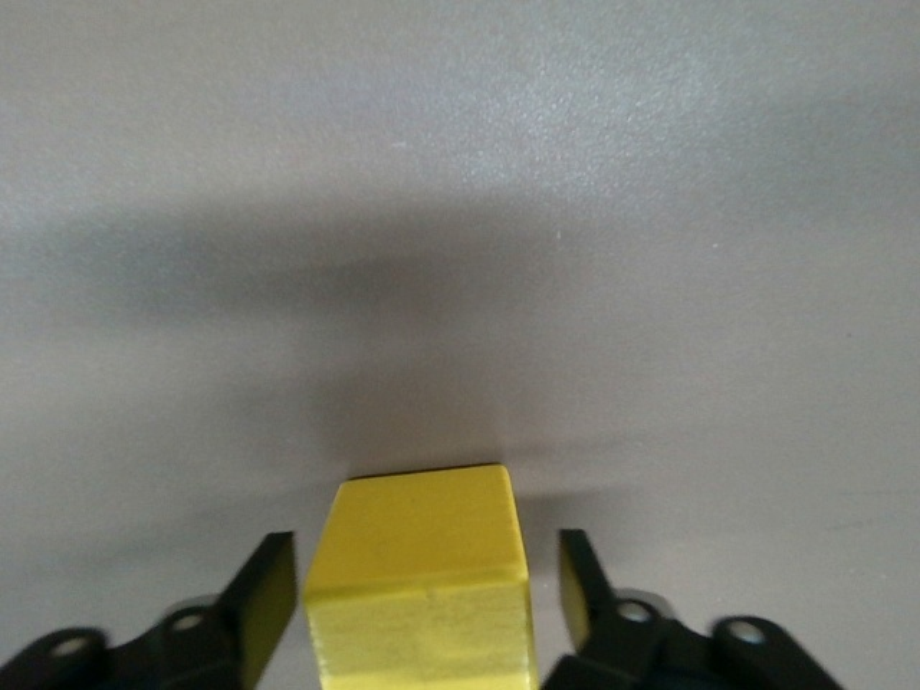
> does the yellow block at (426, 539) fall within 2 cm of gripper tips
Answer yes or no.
No
